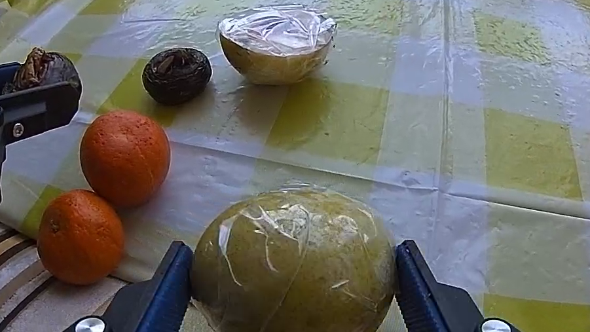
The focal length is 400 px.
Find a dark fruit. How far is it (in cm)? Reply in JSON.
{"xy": [175, 76], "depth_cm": 21.8}
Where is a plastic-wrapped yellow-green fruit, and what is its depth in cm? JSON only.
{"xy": [291, 269], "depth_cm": 9.6}
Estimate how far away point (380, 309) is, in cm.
10.1
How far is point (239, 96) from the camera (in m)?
0.230
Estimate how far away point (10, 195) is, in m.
0.194
